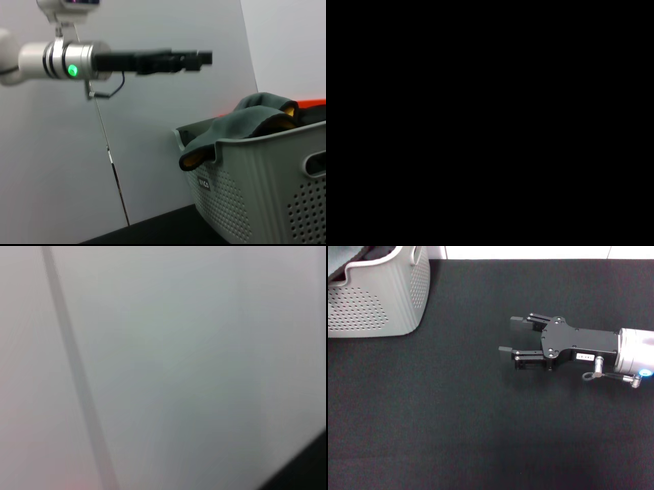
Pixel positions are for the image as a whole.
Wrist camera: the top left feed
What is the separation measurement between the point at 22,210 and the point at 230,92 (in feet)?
1.816

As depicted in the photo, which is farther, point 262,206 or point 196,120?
point 196,120

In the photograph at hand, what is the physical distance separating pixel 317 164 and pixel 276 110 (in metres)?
0.121

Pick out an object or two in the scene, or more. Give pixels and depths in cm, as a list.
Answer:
- grey-and-orange towel (249, 125): 49.4 cm

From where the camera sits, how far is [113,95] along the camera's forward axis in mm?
692

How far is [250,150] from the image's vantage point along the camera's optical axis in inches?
15.27

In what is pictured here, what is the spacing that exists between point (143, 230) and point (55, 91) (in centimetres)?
36.0

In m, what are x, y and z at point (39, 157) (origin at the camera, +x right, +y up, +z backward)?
(-0.268, -0.073, -0.660)

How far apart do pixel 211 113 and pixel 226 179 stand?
1.105 feet

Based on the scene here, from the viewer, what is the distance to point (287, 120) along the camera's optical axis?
18.96 inches

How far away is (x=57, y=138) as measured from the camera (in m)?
0.670

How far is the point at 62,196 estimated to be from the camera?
26.60 inches

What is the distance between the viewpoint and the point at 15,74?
0.467m

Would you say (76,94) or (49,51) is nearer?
(49,51)

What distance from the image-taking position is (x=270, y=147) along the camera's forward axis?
1.243ft

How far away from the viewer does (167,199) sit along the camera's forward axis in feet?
2.454

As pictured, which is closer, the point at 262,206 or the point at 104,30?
the point at 262,206

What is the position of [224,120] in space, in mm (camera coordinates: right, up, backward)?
(100, 4, -534)
